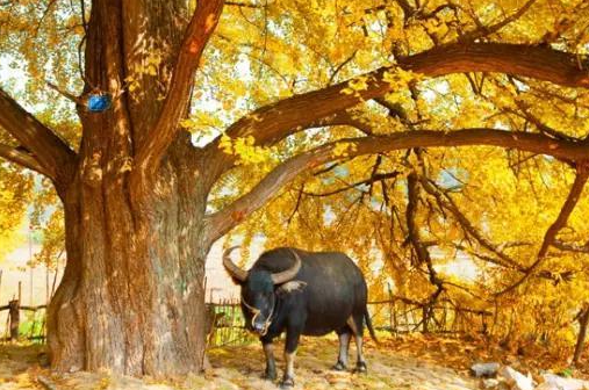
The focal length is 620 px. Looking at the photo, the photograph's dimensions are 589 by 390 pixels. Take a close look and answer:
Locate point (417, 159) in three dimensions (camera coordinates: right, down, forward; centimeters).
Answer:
(198, -57, 996)

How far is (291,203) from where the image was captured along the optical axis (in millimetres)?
11666

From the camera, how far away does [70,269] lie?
7.60 m

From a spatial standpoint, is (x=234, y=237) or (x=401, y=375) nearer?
(x=401, y=375)

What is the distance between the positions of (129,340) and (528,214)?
23.1 feet

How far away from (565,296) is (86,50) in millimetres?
8355

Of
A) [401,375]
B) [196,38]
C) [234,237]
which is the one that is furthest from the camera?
[234,237]

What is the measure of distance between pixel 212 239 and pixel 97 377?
6.97 ft

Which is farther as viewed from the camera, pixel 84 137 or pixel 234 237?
pixel 234 237

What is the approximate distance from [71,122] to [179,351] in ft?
16.7

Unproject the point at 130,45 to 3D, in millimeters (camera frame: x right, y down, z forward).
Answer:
(-1913, -1743, 7149)

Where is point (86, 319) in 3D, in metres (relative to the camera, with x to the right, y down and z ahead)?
(-2.39, 1.44, 7.01)

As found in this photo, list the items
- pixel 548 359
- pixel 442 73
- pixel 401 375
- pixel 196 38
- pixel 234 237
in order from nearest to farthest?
1. pixel 196 38
2. pixel 442 73
3. pixel 401 375
4. pixel 548 359
5. pixel 234 237

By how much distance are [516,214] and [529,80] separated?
9.96 ft

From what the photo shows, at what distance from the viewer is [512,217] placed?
36.1ft

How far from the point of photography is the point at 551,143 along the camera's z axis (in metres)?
7.47

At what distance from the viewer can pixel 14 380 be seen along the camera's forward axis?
6.73m

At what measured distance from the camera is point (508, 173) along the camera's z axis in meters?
11.0

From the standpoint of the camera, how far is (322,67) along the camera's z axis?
8975mm

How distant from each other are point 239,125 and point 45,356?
3.80m

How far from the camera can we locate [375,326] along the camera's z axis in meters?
13.0

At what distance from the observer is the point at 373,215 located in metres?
12.2
